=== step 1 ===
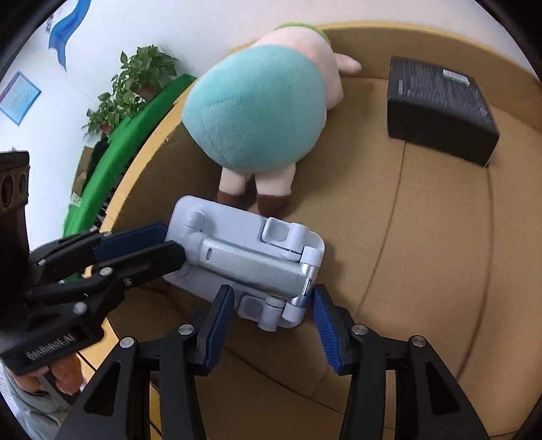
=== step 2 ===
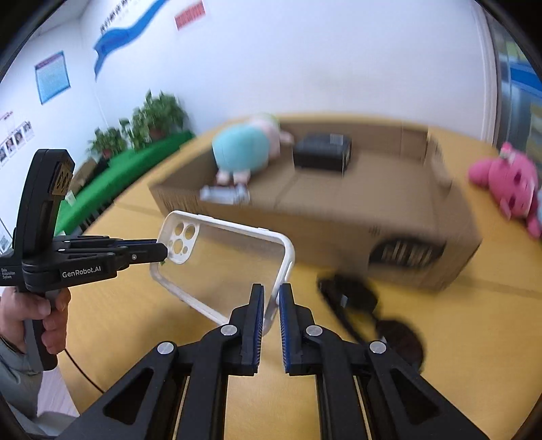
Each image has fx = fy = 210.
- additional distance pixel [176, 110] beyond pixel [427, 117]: 0.475 m
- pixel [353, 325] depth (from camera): 0.168 m
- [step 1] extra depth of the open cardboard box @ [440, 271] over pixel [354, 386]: 0.049 m
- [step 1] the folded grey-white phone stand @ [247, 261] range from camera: 0.119 m
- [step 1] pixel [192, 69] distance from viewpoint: 0.717 m
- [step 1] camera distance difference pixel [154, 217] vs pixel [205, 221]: 0.023 m
